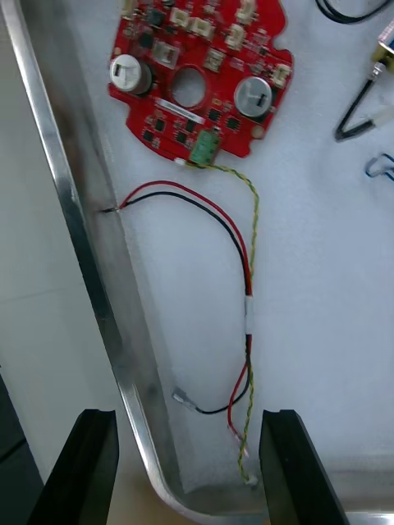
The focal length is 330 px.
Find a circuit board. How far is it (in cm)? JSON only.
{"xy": [238, 64], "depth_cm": 15.2}
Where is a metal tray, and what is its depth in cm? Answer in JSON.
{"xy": [45, 52], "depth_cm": 16.6}
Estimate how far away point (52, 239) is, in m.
0.211
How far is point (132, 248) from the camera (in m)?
0.197
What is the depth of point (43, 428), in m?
0.253
